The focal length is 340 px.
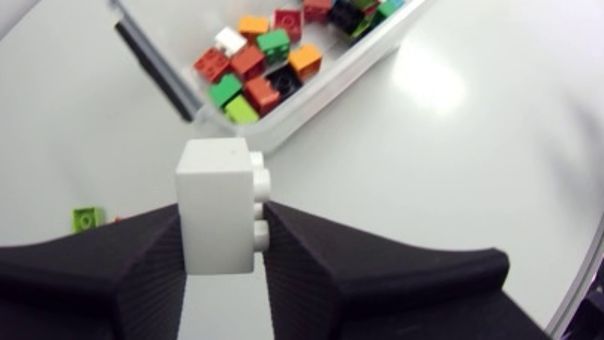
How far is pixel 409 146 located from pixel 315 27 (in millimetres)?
175

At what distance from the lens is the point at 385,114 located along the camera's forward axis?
0.367 meters

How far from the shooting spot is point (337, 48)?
0.375 metres

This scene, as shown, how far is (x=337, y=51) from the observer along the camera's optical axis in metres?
0.374

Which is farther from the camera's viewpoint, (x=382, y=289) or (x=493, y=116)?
(x=493, y=116)

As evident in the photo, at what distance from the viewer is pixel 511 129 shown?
1.221ft

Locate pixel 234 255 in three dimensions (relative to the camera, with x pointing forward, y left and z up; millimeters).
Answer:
(97, 19, -26)

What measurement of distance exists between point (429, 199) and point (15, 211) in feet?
1.629

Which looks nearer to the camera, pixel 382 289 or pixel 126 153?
pixel 382 289

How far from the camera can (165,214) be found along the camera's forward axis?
8.4 centimetres

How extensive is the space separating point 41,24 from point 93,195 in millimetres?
300

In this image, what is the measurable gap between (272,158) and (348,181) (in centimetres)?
8.3

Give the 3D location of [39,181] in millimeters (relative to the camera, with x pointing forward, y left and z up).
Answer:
(329, 318, -27)

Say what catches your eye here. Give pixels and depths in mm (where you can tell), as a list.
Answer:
- container (390, 39)
- white brick (221, 211): 93 mm

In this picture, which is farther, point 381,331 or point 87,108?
point 87,108

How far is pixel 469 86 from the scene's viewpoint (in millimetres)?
380

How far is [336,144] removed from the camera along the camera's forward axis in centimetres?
35.8

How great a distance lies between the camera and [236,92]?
32.4 centimetres
